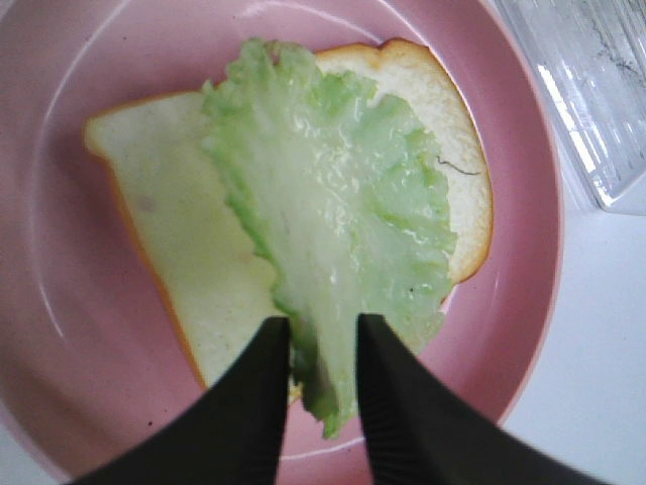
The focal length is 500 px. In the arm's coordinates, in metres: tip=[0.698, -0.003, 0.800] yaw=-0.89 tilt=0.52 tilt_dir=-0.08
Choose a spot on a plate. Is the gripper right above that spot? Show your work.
Plate: at (95, 371)
Where the gripper would land: (320, 351)
Error right in the image ≈ -0.051 m
Error up in the image ≈ -0.015 m
Image right, in the arm's axes = (cos(yaw), sin(yaw)) = (cos(-0.89), sin(-0.89)) = (0.629, -0.777)
Image up, in the arm's axes = (-sin(yaw), cos(yaw)) = (0.777, 0.629)
Move = error right * image right + error up * image up = -0.051 * (0.629, -0.777) + (-0.015) * (0.777, 0.629) = (-0.044, 0.030) m
Goal = tip + move = (0.698, -0.003) + (-0.044, 0.030) = (0.654, 0.027) m
Distance to move = sqrt((-0.044)^2 + 0.030^2) = 0.053 m
Lined up (within 0.02 m)? 0.053 >= 0.02, so no
